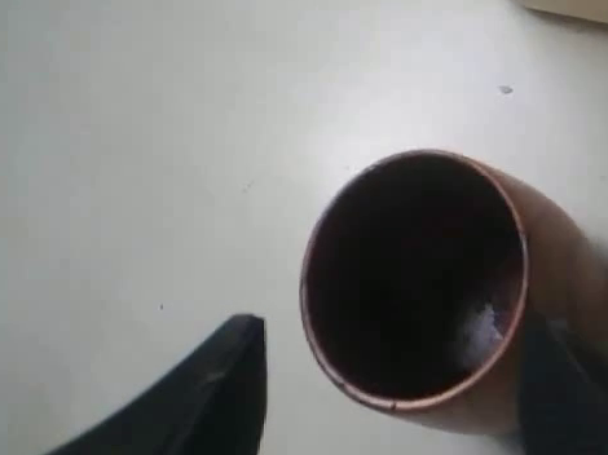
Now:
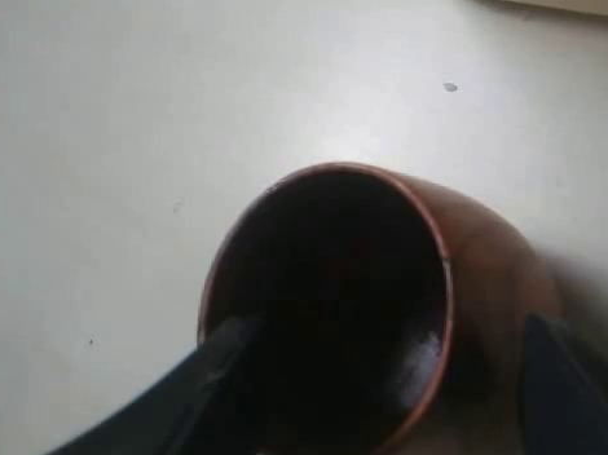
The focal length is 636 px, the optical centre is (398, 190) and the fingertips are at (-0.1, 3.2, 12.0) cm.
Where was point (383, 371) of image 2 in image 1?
[444, 335]
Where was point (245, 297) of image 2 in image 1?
[337, 266]
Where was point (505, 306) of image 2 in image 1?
[564, 281]
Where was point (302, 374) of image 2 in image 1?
[378, 332]
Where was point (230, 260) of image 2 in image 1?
[327, 233]
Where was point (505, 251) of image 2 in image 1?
[564, 232]
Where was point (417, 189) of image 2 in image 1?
[496, 175]
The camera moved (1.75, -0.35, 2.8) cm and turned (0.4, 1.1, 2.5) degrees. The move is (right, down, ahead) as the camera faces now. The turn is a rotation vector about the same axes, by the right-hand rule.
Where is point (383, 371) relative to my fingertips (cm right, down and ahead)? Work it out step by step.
In image 1: (444, 335)
Lens distortion: small
Without the rotation = (444, 335) rotated by (-0.4, -1.1, -2.5) degrees = (438, 338)
Shift in x = 438 - 383 = 55 px
Pixels from centre = 438 - 398 = 40 px
Depth = (focal length · move right - pixels from centre · move ahead) / shift = (636 · 1.75 - 40 · 2.8) / 55 = (1113 - 112) / 55 = 1001 / 55 = 18.2 cm
Right of the camera = (x - centre x) · depth / focal length = (383 - 398) · 18.2 / 636 = -0.4 cm
Down from the camera = (y - centre y) · depth / focal length = (371 - 190) · 18.2 / 636 = 5.2 cm
Offset = (right, down, depth) - fingertips = (-0.4, 5.2, 18.2) - (-0.1, 3.2, 12.0) = (-0.3, 2.0, 6.2) cm
Would closing now pinch that exact spot? no
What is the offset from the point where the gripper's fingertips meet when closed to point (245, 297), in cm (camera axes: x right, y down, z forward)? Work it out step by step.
In image 1: (337, 266)
Lens distortion: small
Without the rotation = (337, 266) rotated by (-0.4, -1.1, -2.5) degrees = (328, 274)
Shift in x = 328 - 245 = 83 px
Pixels from centre = 328 - 398 = -70 px
Depth = (focal length · move right - pixels from centre · move ahead) / shift = (636 · 1.75 - (-70) · 2.8) / 83 = (1113 - (-196)) / 83 = 1309 / 83 = 15.8 cm
Right of the camera = (x - centre x) · depth / focal length = (245 - 398) · 15.8 / 636 = -3.8 cm
Down from the camera = (y - centre y) · depth / focal length = (297 - 190) · 15.8 / 636 = 2.7 cm
Offset = (right, down, depth) - fingertips = (-3.8, 2.7, 15.8) - (-0.1, 3.2, 12.0) = (-3.7, -0.5, 3.8) cm
Would closing now pinch that exact spot? no
